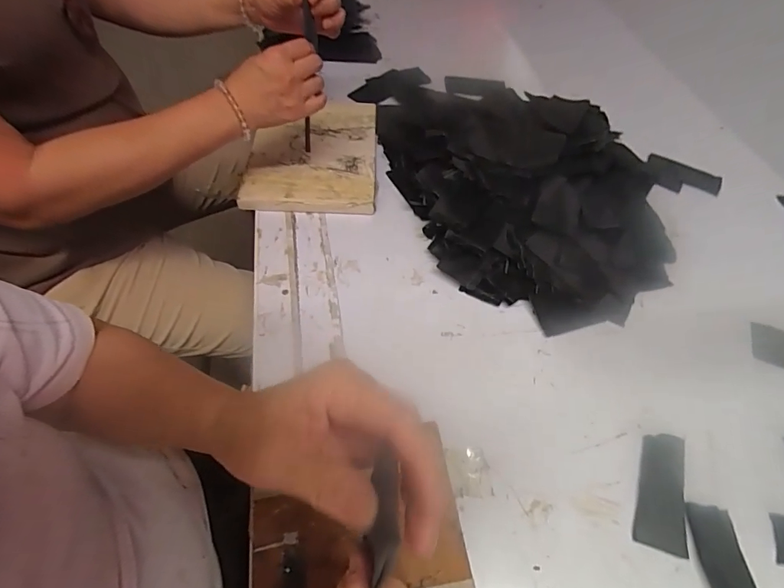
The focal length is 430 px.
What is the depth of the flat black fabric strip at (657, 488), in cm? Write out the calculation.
Opposite edges: (662, 433), (666, 553)
Physical size ~ 11.5 cm
Size in pixels = sqrt((666 - 662)**2 + (553 - 433)**2) = 120 px
Depth = focal length * physical size / size in pixels = 430 * 11.5 / 120 = 41.2 cm
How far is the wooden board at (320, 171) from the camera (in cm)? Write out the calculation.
Opposite edges: (238, 189), (375, 189)
Physical size ~ 21.3 cm
Size in pixels = 375 - 238 = 137 px
Depth = focal length * physical size / size in pixels = 430 * 21.3 / 137 = 66.9 cm
